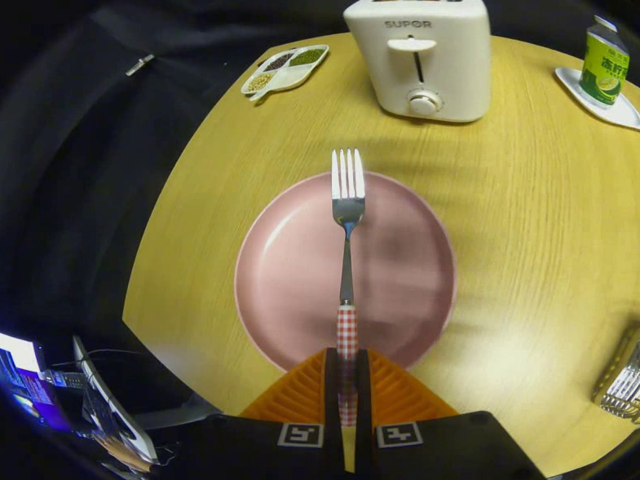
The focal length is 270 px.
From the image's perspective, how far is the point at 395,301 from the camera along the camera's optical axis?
0.670 feet

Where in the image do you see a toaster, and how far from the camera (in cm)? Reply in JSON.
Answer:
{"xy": [423, 55], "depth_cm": 16.2}

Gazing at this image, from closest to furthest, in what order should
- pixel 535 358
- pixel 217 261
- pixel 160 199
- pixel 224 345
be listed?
pixel 535 358, pixel 224 345, pixel 217 261, pixel 160 199

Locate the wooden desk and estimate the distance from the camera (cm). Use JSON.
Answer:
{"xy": [540, 231], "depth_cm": 17.4}

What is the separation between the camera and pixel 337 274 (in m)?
0.233

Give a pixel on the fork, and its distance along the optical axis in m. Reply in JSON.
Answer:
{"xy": [347, 214], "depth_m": 0.178}

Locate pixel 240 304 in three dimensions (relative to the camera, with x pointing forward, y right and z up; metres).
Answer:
(0.240, -0.077, -0.069)

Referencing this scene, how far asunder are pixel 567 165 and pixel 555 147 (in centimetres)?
2.8

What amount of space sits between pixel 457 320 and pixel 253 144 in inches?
14.23

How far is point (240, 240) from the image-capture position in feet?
1.000

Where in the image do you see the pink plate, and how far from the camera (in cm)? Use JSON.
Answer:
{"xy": [287, 271], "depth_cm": 25.3}

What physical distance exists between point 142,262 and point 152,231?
0.216ft

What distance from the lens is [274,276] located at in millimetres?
256

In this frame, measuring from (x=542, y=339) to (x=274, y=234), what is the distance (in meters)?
0.273

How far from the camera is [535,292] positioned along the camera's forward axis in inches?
6.37

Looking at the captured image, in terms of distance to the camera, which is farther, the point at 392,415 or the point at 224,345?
the point at 224,345

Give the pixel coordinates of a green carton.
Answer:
[604, 63]

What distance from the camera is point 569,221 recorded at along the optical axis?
6.38 inches

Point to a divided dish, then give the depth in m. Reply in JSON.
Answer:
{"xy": [285, 69], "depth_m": 0.405}

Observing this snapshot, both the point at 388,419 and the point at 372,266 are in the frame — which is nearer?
the point at 388,419

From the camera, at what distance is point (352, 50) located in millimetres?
382

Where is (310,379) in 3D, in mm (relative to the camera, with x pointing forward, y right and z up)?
(105, -6, -71)

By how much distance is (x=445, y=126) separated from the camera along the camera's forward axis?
24.8 centimetres
